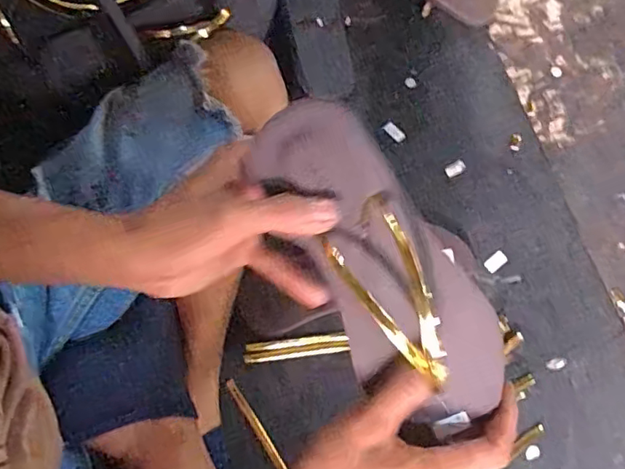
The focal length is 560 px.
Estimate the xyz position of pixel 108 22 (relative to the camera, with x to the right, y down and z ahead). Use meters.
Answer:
(-0.221, -0.230, 0.613)

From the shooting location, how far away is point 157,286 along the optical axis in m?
0.353

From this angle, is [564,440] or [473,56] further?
[473,56]

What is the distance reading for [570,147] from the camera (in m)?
0.640

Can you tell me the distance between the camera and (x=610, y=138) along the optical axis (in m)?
0.638

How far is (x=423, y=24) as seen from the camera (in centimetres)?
67.4

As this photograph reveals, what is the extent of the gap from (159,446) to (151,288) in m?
0.192

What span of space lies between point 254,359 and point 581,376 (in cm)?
34.0

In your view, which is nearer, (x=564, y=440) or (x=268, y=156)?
(x=268, y=156)

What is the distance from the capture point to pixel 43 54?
0.634 m

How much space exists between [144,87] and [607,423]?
0.562m

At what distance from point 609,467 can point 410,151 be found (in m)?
0.387

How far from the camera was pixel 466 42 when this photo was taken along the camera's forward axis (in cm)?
67.2

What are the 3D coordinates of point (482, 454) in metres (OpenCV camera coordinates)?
(0.105, 0.135, 0.339)

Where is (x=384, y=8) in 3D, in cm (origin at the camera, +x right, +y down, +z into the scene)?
(8.7, -27.2, 66.6)

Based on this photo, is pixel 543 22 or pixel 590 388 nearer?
pixel 590 388

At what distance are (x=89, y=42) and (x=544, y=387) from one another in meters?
0.614

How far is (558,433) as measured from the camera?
0.548 meters

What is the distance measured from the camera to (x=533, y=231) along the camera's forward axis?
1.992ft

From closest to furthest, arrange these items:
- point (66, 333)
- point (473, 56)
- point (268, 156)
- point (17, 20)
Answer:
point (268, 156) < point (66, 333) < point (17, 20) < point (473, 56)

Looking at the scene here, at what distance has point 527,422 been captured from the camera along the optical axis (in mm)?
549

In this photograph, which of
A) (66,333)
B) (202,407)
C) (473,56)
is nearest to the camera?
(66,333)

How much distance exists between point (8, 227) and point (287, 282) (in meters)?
0.174
